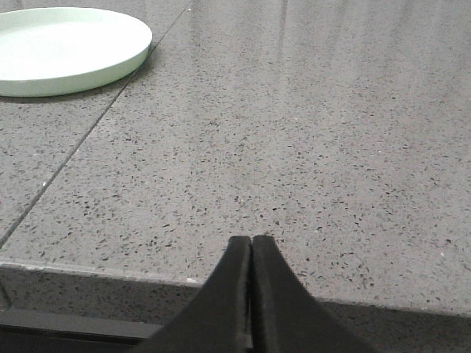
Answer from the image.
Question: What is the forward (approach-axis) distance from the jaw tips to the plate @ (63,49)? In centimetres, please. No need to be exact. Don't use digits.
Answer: thirty-one centimetres

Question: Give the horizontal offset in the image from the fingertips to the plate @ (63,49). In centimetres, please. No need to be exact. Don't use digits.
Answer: nineteen centimetres left

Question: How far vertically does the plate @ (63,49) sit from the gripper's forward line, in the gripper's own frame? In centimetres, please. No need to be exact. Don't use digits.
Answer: four centimetres up

